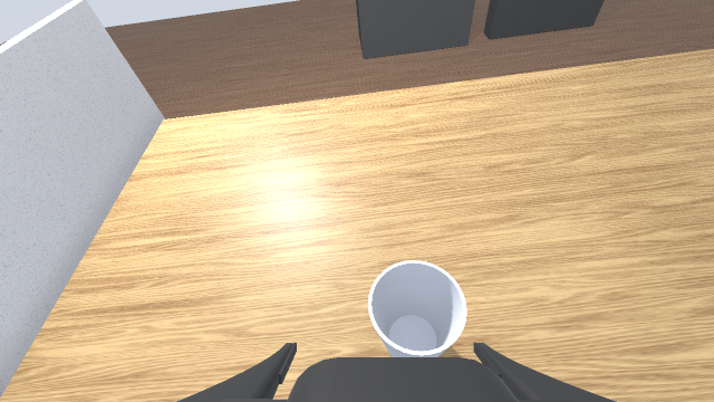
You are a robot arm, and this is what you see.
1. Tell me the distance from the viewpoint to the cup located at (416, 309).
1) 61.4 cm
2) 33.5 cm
2) 33.5 cm
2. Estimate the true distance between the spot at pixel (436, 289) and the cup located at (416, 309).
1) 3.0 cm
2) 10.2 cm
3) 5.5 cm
3) 5.5 cm
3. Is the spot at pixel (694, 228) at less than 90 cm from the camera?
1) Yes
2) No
1) Yes
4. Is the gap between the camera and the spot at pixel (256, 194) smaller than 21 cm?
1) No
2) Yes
1) No
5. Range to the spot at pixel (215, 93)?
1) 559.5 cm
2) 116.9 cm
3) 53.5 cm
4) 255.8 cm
4) 255.8 cm
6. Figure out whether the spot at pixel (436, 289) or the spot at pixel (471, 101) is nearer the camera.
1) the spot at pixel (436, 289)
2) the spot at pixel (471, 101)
1) the spot at pixel (436, 289)
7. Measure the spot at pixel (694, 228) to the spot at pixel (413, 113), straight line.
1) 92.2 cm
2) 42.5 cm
2) 42.5 cm
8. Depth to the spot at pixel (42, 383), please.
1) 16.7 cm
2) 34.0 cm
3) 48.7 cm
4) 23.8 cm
2) 34.0 cm
